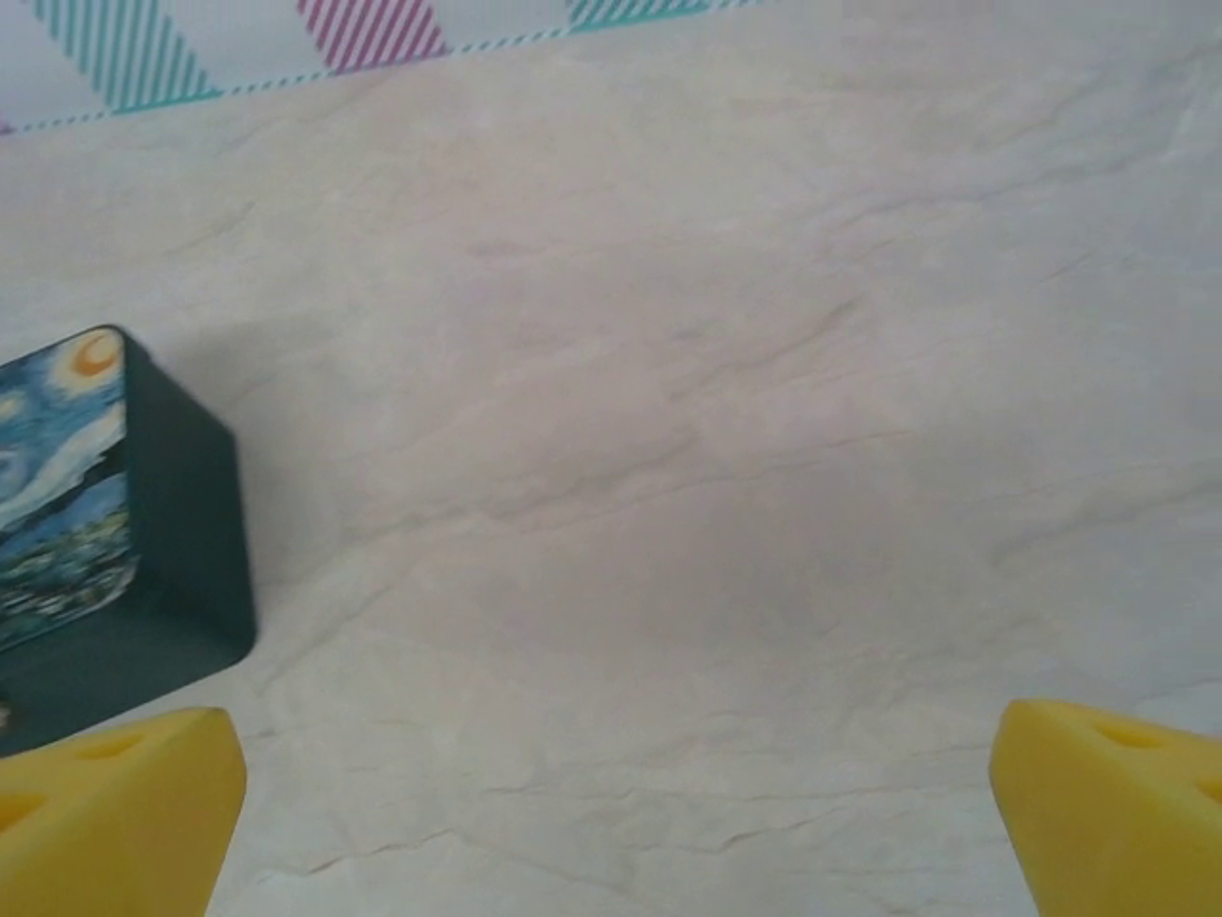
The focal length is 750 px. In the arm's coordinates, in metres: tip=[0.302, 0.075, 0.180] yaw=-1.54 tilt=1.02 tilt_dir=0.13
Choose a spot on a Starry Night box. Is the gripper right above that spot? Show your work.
Starry Night box: at (125, 568)
Going straight down, the gripper lands at: (700, 853)
Error right in the image ~ -0.173 m
Error up in the image ~ 0.077 m
Image right, in the arm's axes = (cos(yaw), sin(yaw)) = (cos(-1.54), sin(-1.54)) = (0.031, -1.000)
Image up, in the arm's axes = (-sin(yaw), cos(yaw)) = (1.000, 0.031)
Move = error right * image right + error up * image up = -0.173 * (0.031, -1.000) + 0.077 * (1.000, 0.031) = (0.072, 0.175) m
Target = tip + move = (0.302, 0.075) + (0.072, 0.175) = (0.374, 0.250) m
Distance to move = sqrt(0.072**2 + 0.175**2) = 0.189 m
Lined up (within 0.02 m)? 0.189 >= 0.02, so no
